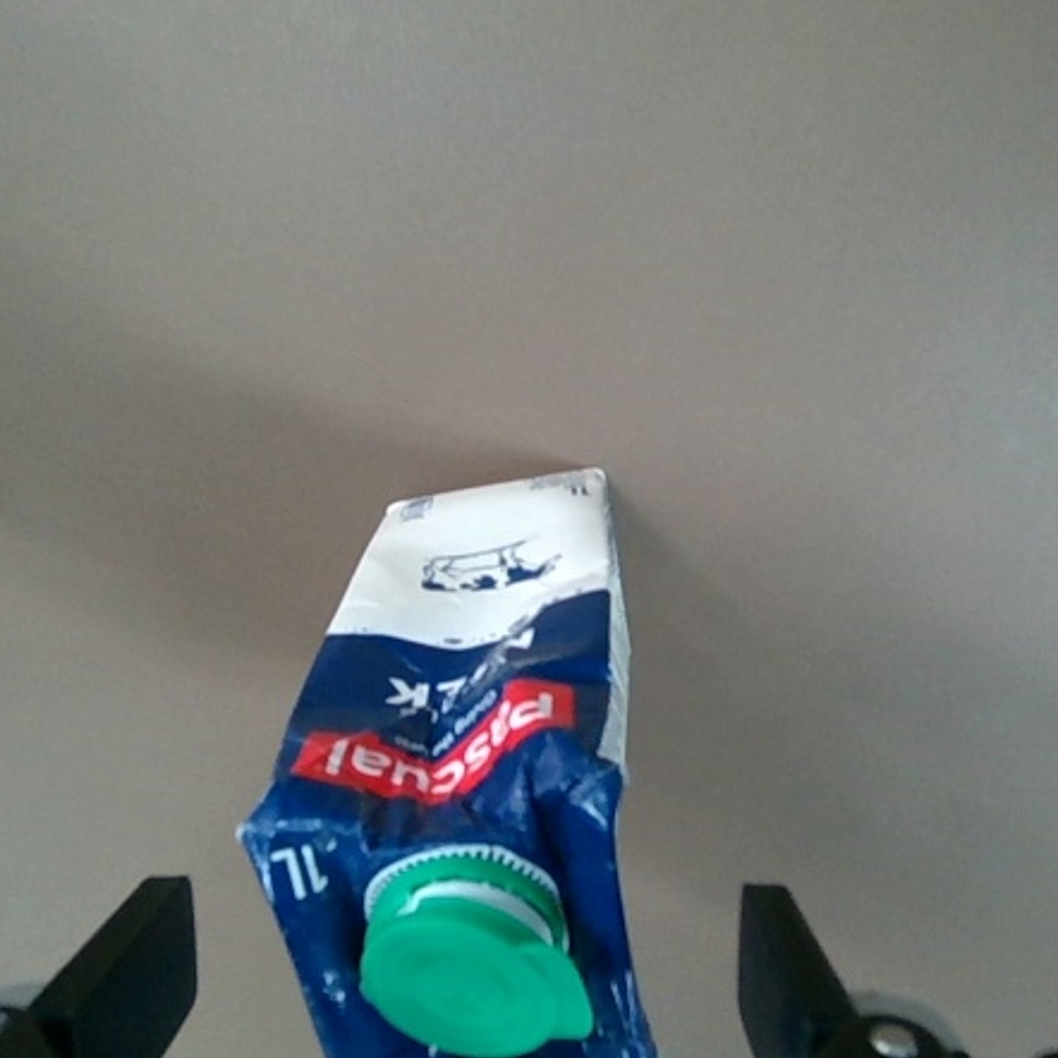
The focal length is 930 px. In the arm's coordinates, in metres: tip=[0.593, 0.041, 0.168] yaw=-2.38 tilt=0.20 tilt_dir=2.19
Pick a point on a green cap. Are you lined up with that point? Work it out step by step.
Green cap: at (472, 961)
Going straight down, the gripper lands at: (476, 905)
Offset right in the image ~ 0.002 m
Offset up in the image ~ 0.014 m (measured parallel to the ground, though from here the point appears below the landing spot)
Image right, in the arm's axes = (cos(yaw), sin(yaw)) = (cos(-2.38), sin(-2.38)) = (-0.724, -0.690)
Image up, in the arm's axes = (-sin(yaw), cos(yaw)) = (0.690, -0.724)
Move = offset right * image right + offset up * image up = 0.002 * (-0.724, -0.690) + 0.014 * (0.690, -0.724) = (0.008, -0.012) m
New position = tip + move = (0.593, 0.041) + (0.008, -0.012) = (0.601, 0.029) m
Distance to move = sqrt(0.008**2 + (-0.012)**2) = 0.014 m
Lined up (within 0.02 m)? 0.014 < 0.02, so yes
